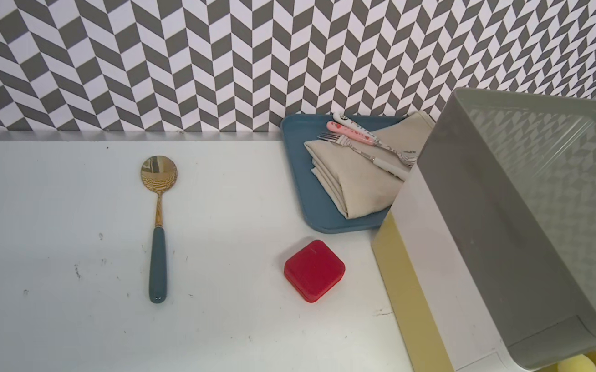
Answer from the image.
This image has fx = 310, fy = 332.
How far does the camera sit from the flat blue tray at <299, 160>? A rough figure will do. 49 centimetres
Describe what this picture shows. A gold spoon with a dark teal handle and a red block lie on a white surface, near a blue tray holding a beige cloth and cutlery, with a large box-like object on the right.
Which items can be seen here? Spoon, red block, tray, folded cloth, forks or similar cutlery, large box-like object
Quick sanity check: the spot at <239, 10> more than 100 centimetres out from the camera? Write 1 for yes and 0 for no. 0
Tell me the distance from the viewpoint to the teal handle at <158, 266>. A rough figure will do. 34 centimetres
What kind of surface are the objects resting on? They are on a white, slightly marked surface beside a patterned backdrop.
